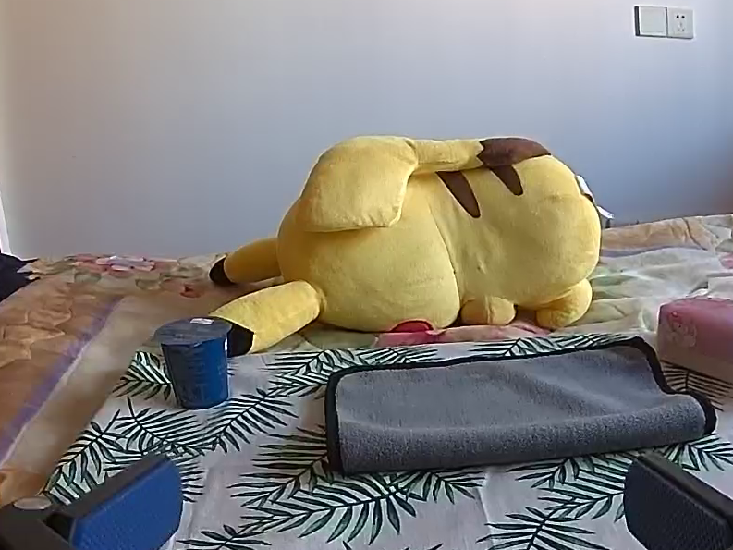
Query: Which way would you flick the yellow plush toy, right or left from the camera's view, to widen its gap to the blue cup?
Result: Right.
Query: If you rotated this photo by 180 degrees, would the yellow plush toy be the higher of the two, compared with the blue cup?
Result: No.
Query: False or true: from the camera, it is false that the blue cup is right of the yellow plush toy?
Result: True.
